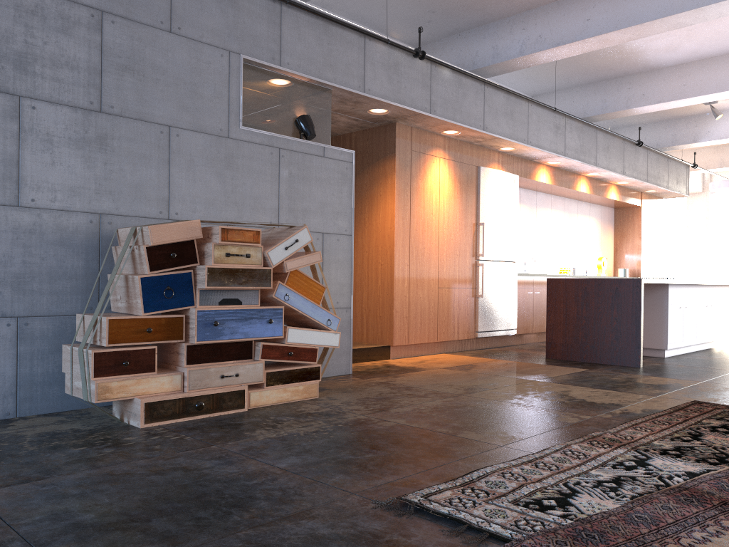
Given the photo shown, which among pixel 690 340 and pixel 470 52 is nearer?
pixel 470 52

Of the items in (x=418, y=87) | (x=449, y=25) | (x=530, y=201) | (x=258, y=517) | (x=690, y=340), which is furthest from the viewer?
(x=530, y=201)

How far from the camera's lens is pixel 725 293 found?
30.5ft

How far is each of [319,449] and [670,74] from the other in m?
7.97

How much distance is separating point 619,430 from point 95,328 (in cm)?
317

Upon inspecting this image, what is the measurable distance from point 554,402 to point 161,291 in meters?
2.90

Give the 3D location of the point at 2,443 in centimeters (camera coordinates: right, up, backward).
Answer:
(-207, -83, -335)

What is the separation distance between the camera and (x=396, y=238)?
23.7ft

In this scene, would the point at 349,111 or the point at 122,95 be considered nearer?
the point at 122,95

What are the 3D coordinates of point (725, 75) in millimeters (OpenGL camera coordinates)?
(4425, 2798, -8346)

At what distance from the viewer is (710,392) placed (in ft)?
17.3

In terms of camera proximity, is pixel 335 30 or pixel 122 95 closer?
pixel 122 95

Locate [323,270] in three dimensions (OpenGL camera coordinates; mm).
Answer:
(-624, 156, -5804)

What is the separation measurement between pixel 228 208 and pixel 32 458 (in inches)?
99.0

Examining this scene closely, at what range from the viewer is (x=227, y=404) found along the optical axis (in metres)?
4.16

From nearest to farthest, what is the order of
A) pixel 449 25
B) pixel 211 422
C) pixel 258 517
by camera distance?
pixel 258 517, pixel 211 422, pixel 449 25

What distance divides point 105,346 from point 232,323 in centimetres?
82

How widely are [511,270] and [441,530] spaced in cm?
689

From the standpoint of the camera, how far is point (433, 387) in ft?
17.4

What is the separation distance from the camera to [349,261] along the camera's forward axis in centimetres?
604

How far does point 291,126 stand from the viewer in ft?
18.5

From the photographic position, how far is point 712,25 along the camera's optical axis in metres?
7.47

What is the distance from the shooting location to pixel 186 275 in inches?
160
